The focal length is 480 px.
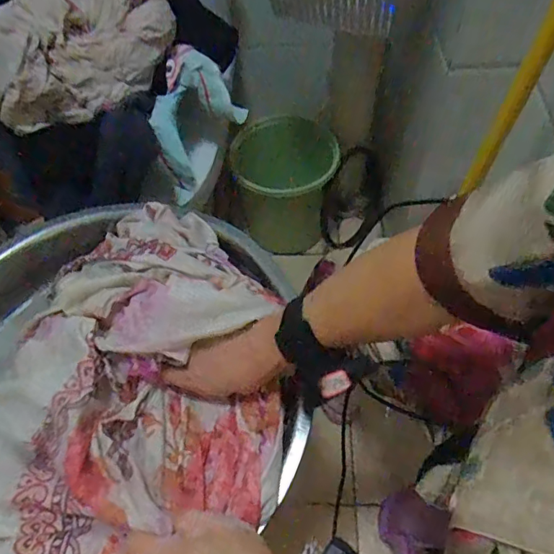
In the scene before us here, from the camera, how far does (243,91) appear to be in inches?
44.71

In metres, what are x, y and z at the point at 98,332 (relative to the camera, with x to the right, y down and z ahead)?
(-0.179, 0.055, 0.479)

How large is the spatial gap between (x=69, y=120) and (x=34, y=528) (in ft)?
1.894

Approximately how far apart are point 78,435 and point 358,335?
0.257 meters

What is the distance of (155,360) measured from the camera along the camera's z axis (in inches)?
19.03

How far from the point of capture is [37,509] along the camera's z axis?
1.358 ft

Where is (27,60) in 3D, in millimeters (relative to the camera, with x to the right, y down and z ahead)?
(-354, -308, 667)

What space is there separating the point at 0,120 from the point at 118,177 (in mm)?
189

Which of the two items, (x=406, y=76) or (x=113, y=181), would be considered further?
(x=406, y=76)

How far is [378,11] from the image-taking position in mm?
769

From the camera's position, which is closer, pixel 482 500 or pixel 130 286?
pixel 482 500

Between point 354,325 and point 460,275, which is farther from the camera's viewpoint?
point 354,325

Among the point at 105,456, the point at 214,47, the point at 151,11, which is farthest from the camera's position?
the point at 214,47

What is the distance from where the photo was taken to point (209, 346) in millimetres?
473

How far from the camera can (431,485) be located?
479 millimetres

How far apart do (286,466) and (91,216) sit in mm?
408

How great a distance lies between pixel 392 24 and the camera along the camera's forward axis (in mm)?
789

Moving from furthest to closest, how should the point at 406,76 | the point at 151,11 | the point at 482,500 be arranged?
the point at 406,76
the point at 151,11
the point at 482,500

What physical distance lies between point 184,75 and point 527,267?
0.714 m

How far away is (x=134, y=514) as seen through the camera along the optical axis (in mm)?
382

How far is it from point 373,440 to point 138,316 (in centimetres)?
63.1

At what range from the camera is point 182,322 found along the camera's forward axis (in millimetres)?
463

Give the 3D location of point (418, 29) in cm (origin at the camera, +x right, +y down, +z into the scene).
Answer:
(22.9, -40.2, 77.7)
